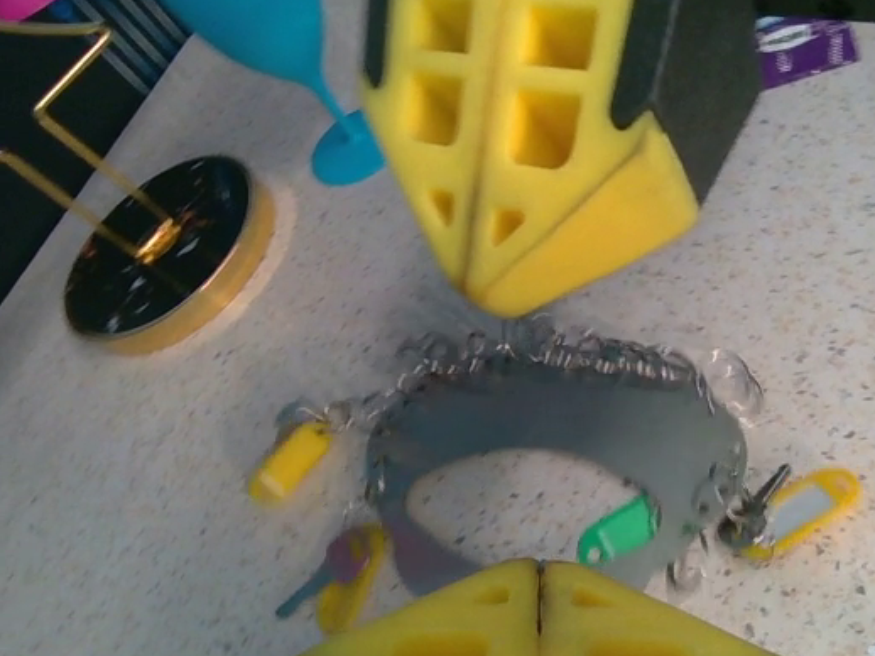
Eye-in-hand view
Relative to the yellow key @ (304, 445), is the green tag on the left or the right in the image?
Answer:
right
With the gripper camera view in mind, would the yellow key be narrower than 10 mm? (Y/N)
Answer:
N.
